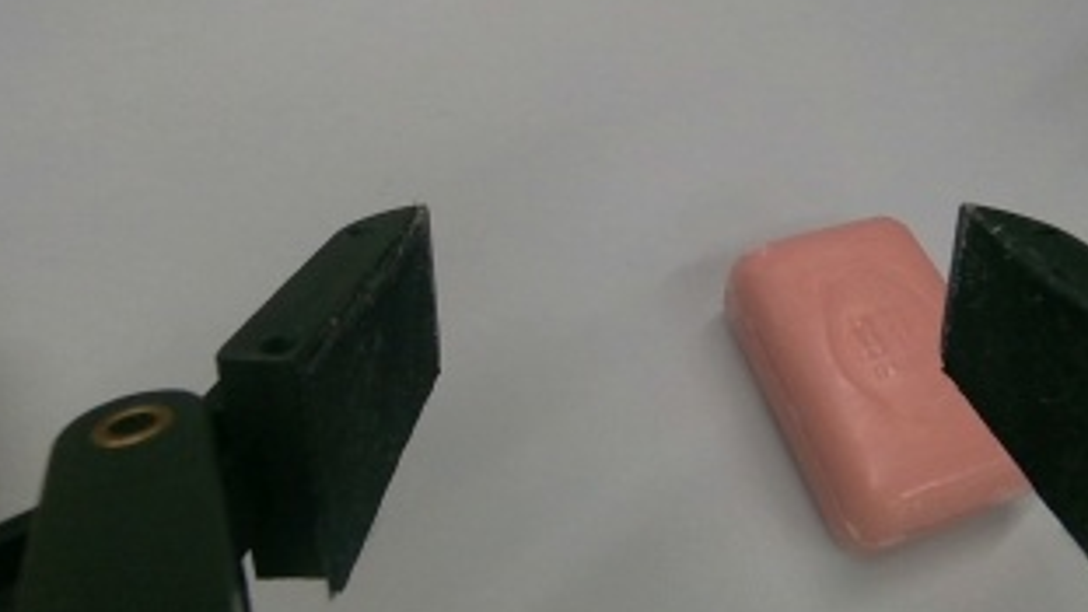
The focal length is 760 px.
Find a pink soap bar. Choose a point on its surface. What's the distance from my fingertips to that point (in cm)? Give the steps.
Where the fingertips would meet: at (681, 253), depth ≈ 11.2 cm
Pink soap bar: at (837, 292), depth ≈ 19.0 cm
Forward = object depth − fingertip depth = 19.0 − 11.2 = 7.8 cm
Right of the fingertips ≈ 4.7 cm
Down from the fingertips ≈ 1.4 cm
Distance = √(forward² + right² + down²) = √(7.8² + 4.7² + 1.4²) = 9.2 cm
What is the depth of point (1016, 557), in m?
0.178
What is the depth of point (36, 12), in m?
0.281
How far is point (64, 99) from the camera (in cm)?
25.4
